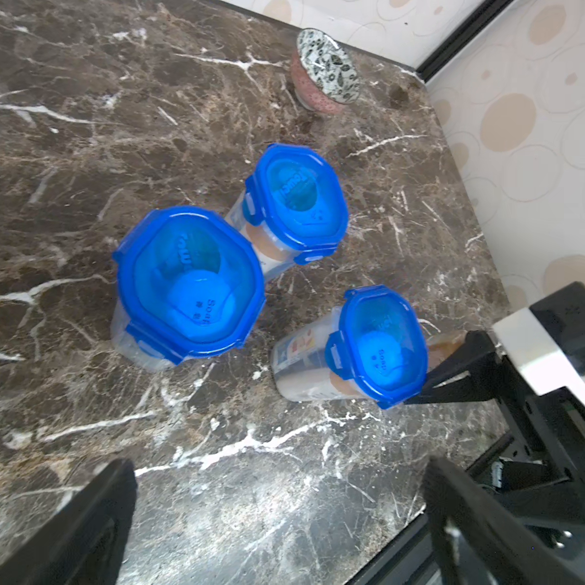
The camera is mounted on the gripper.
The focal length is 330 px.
<question>For a two-finger grasp, how wide is the lid at [190, 279]? I need it in centimetres. Just the number.</question>
<answer>8.3</answer>
<question>Where along the depth axis is the lid at [190, 279], counting from the camera? I need it in centimetres. Just the number.</question>
<answer>18.6</answer>
